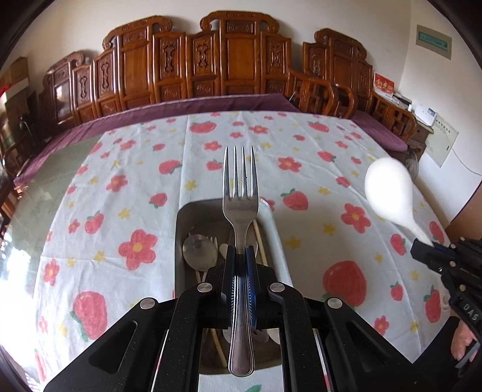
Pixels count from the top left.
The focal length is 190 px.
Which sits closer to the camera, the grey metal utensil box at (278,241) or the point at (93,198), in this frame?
the grey metal utensil box at (278,241)
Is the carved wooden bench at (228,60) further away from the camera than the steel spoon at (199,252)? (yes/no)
yes
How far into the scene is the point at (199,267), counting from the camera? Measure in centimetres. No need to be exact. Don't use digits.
twenty-two centimetres
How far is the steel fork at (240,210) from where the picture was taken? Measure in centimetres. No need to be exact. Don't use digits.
fifteen centimetres
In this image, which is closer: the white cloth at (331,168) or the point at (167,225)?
the point at (167,225)
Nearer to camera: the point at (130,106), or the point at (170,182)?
the point at (170,182)
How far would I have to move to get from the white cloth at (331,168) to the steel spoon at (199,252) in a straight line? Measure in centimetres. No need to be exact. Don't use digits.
thirty-five centimetres
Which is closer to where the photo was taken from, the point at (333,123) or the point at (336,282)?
the point at (336,282)
